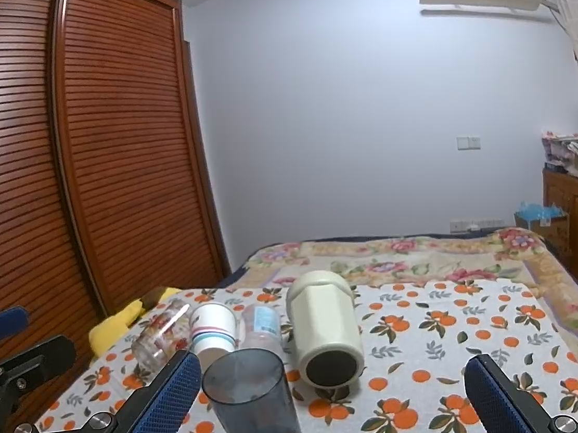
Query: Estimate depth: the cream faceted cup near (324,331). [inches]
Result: about 12.7 in
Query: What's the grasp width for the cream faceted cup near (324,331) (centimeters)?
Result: about 7.5 cm
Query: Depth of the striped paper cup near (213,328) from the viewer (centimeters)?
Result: about 37.6 cm
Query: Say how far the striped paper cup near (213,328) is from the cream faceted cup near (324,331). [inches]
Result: about 6.0 in
